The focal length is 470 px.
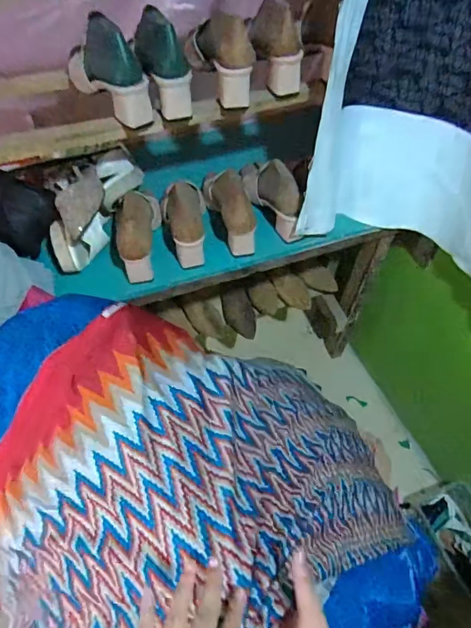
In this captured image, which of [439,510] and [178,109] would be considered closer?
[178,109]

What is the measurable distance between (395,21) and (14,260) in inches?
28.70

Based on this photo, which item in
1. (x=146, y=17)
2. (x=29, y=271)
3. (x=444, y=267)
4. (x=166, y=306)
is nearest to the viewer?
(x=146, y=17)

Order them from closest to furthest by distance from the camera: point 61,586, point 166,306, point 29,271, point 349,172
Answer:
point 61,586
point 29,271
point 349,172
point 166,306

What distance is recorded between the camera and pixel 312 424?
0.74 metres

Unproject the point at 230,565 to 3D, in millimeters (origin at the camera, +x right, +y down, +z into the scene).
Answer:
(-4, 236, 442)

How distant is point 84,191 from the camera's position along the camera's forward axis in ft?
2.59

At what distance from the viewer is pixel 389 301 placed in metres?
1.22

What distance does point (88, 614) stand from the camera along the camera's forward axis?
0.53 m

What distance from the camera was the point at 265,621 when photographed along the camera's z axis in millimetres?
396

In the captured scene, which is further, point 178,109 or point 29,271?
point 29,271

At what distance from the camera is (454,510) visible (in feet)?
3.89

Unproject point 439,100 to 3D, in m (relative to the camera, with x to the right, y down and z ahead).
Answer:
(0.360, -0.378, 0.834)

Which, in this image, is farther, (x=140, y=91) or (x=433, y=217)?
(x=433, y=217)

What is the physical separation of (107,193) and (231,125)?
1.441 ft

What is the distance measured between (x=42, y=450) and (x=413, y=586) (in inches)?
22.77

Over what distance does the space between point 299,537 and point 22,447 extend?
1.557 ft

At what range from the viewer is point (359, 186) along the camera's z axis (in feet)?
3.03

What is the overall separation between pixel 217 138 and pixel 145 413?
739mm

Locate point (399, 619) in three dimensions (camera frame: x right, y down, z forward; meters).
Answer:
(0.209, 0.391, 0.601)

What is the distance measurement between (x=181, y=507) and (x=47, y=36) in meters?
0.87

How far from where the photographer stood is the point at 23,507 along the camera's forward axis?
664 mm

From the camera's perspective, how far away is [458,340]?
3.438 ft
